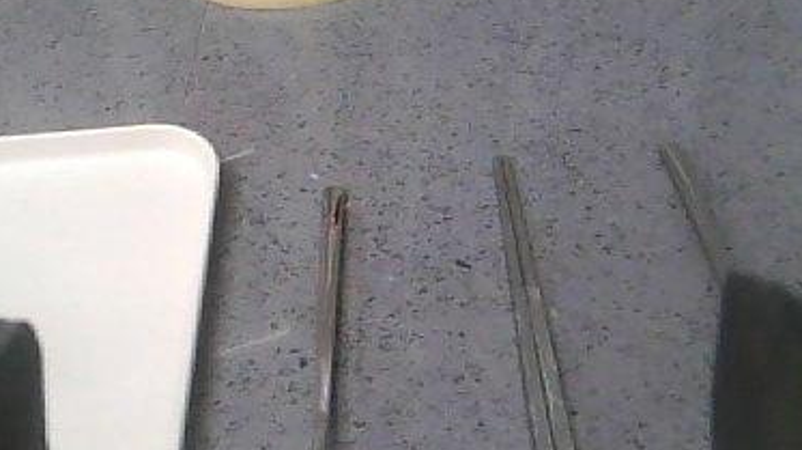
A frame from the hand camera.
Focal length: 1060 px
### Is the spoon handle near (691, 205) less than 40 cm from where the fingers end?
yes

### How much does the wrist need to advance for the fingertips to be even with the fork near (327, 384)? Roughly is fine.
21 cm

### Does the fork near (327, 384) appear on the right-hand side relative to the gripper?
no

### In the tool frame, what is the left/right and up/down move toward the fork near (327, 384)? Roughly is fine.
2 cm to the left, 15 cm down

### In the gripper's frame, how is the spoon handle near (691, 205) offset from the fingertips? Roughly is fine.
12 cm to the right, 11 cm down, 28 cm forward

